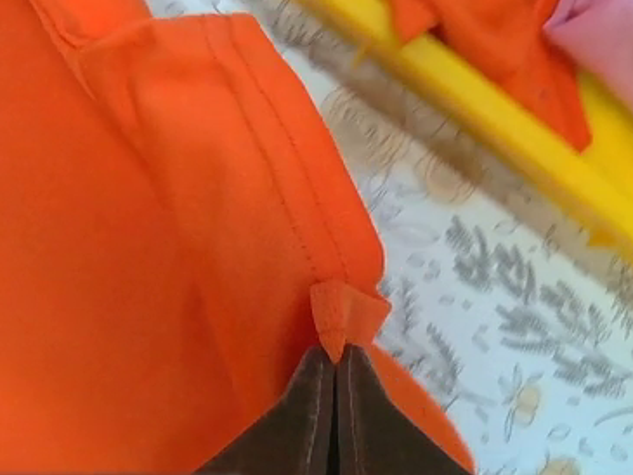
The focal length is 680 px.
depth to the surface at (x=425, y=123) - 29 centimetres
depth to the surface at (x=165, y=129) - 19 centimetres
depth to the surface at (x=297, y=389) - 11 centimetres
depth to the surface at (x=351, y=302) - 15 centimetres
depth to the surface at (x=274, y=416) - 10 centimetres
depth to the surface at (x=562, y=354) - 29 centimetres
